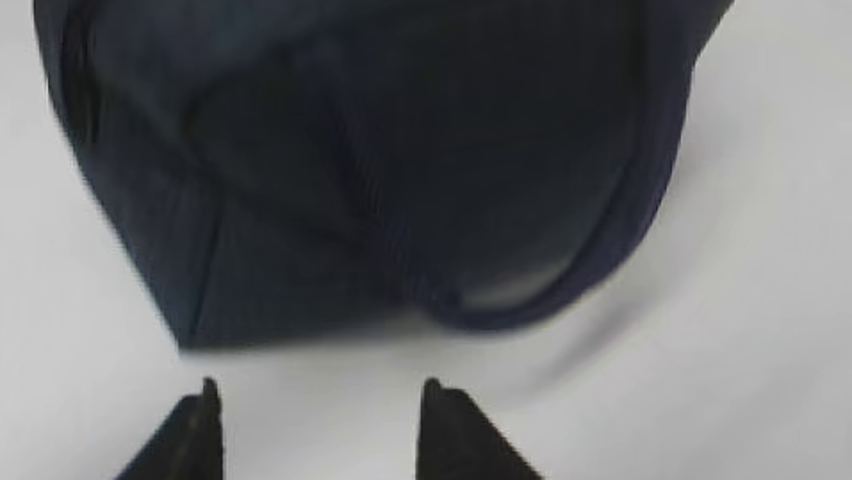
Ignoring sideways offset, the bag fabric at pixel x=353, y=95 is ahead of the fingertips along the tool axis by 13 cm.
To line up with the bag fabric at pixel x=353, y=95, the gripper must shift right.
